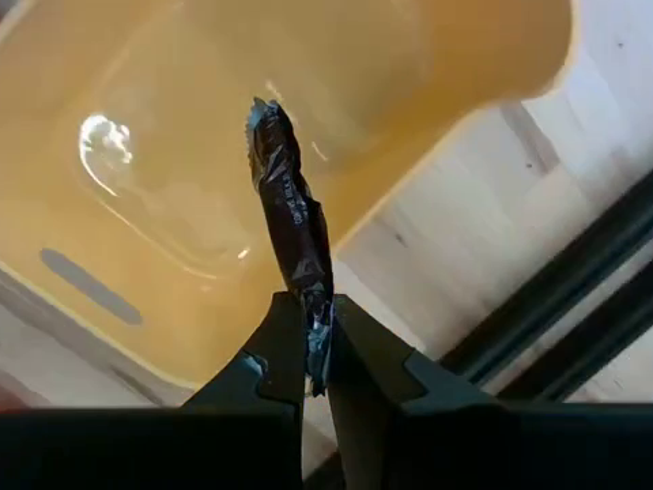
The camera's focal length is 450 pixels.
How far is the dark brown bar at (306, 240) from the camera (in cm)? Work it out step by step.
Actual span ≈ 1.3 cm
Opposite edges: (275, 250), (327, 235)
Apparent span = sqrt((327 - 275)^2 + (250 - 235)^2) = 54 px
Depth = focal length * actual span / apparent span = 450 * 1.3 / 54 = 10.8 cm
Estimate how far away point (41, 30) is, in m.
0.140
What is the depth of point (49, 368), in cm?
24.6
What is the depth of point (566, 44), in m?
0.154
